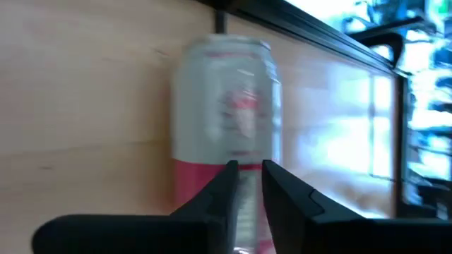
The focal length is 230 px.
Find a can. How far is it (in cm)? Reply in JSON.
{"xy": [227, 87], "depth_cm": 12.3}
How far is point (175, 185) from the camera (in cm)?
15.9
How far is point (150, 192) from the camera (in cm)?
14.7
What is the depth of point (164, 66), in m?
0.15
